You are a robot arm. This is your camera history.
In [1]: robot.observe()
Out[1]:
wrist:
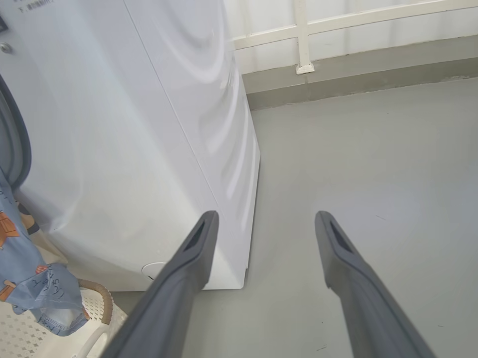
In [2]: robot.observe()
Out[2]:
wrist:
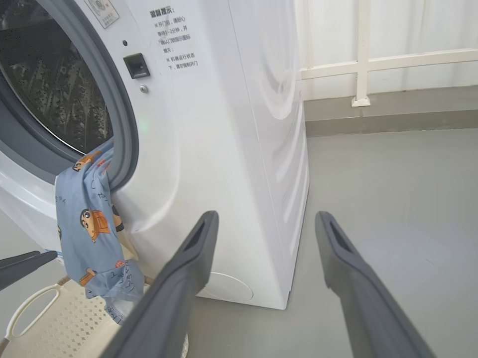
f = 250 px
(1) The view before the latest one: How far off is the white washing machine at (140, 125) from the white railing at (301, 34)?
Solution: 81.6 centimeters.
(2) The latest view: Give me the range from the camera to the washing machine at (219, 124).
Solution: 23.5 centimeters.
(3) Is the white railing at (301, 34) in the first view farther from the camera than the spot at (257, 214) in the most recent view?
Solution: Yes.
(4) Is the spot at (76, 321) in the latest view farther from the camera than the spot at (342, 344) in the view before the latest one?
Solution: Yes.
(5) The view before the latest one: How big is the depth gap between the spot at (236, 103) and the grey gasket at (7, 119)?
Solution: 24.6 centimeters.
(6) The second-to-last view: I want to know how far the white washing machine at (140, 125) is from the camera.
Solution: 21.5 centimeters.
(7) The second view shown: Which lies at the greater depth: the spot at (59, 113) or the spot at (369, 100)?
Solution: The spot at (369, 100).
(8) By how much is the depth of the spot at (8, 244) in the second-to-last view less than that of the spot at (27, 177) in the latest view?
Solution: 13.3 centimeters.
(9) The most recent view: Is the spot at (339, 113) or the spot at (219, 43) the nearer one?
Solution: The spot at (219, 43).
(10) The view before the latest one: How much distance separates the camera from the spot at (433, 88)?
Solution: 74.8 centimeters.
